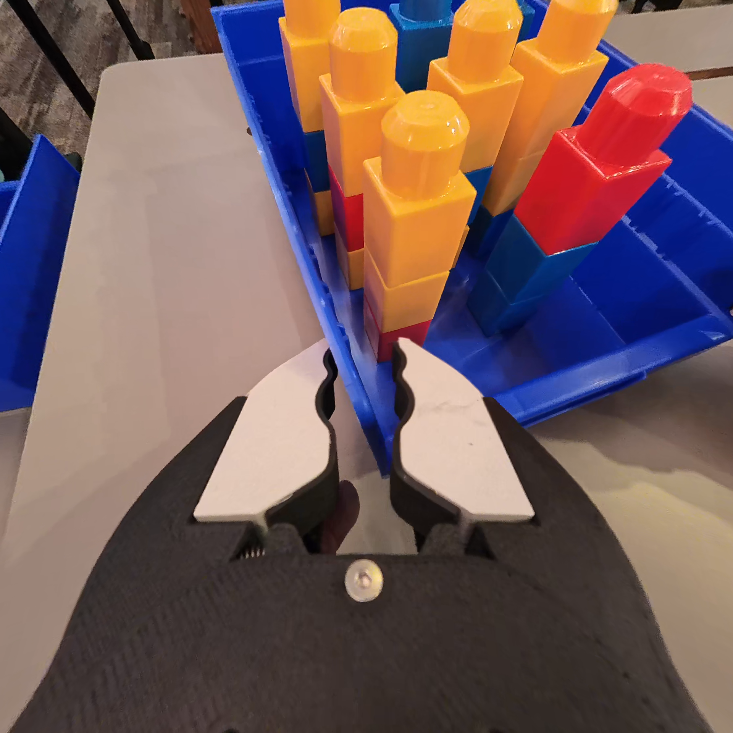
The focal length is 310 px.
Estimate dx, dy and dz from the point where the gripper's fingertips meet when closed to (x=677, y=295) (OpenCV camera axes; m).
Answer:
(0.177, -0.030, 0.032)

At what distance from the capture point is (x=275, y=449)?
0.08 m

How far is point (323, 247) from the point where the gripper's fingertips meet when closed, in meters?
0.13

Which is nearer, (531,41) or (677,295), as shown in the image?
(531,41)

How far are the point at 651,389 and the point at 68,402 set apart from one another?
1.219 feet

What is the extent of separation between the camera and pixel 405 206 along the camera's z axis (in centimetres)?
10.2

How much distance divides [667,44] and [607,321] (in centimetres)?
48.4

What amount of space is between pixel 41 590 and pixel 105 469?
0.191ft

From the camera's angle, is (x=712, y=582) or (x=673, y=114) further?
(x=712, y=582)

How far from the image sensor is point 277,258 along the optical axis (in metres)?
0.24

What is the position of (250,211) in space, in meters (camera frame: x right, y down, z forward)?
(-0.099, -0.133, 0.264)

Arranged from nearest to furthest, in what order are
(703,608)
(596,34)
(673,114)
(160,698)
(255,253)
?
(160,698), (673,114), (596,34), (703,608), (255,253)

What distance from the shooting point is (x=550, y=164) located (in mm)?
126

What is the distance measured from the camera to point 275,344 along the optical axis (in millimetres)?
212

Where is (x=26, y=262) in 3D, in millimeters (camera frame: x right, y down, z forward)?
(-314, -96, 284)

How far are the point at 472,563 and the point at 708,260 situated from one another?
21.4cm

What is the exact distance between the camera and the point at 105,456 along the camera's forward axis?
0.18m

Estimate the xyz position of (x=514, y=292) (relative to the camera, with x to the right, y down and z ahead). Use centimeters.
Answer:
(8.2, -4.1, 17.0)

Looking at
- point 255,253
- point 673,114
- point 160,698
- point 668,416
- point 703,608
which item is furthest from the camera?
point 255,253

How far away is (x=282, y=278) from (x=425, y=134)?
0.17m

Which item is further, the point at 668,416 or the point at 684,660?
the point at 668,416

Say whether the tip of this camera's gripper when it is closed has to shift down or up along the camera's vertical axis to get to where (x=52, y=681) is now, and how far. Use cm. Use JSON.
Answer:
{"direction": "down", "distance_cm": 5.4}

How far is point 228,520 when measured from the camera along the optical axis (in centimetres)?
6.1

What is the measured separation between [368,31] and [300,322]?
148mm

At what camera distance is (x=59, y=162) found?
0.35 m

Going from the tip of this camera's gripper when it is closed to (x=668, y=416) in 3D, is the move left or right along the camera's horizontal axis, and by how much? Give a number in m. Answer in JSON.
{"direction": "right", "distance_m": 0.190}

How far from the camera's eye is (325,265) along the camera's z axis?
0.24 m
